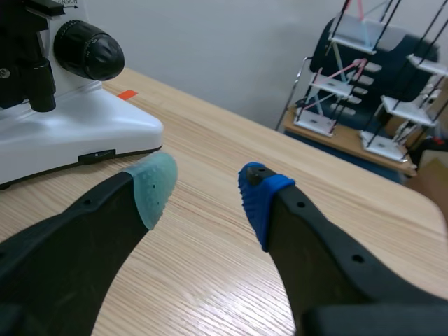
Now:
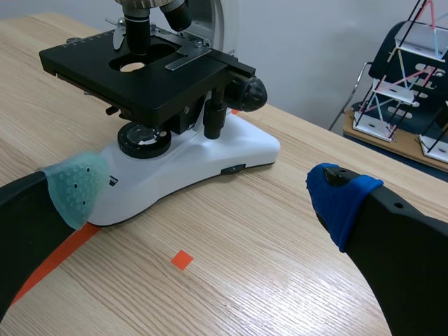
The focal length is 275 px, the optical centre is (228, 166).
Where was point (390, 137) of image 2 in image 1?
[331, 132]
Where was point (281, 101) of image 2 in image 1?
[226, 100]
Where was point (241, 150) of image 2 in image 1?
[105, 132]
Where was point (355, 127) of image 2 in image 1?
[296, 122]
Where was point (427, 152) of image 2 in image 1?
[367, 147]
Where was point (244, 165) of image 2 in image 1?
[114, 151]
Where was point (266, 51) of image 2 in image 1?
[207, 46]
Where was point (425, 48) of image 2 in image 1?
[357, 40]
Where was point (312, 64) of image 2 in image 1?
[255, 60]
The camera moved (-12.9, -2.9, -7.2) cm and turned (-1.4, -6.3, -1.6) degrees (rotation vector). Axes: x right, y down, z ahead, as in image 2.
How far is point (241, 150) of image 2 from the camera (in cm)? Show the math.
Match in image 1: (105, 132)
Lens distortion: small
Corrected for the turn = (105, 132) rotated by (1.4, 6.3, 1.6) degrees = (140, 124)
Parallax in x = 140 − 241 = -101 px
Pixels from centre = 140 − 228 = -88 px
Depth = (focal length × move right − pixels from centre × move ahead) ÷ parallax = (275 × (-12.9) − (-88) × (-7.2)) ÷ (-101) = (-3547.5 − 633.6) ÷ (-101) = -4181.1 ÷ (-101) = 41.4 cm
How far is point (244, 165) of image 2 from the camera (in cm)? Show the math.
Match in image 1: (114, 151)
Lens distortion: small
Corrected for the turn = (114, 151) rotated by (1.4, 6.3, 1.6) degrees = (148, 142)
Parallax in x = 148 − 244 = -96 px
Pixels from centre = 148 − 228 = -80 px
Depth = (focal length × move right − pixels from centre × move ahead) ÷ parallax = (275 × (-12.9) − (-80) × (-7.2)) ÷ (-96) = (-3547.5 − 576) ÷ (-96) = -4123.5 ÷ (-96) = 43.0 cm
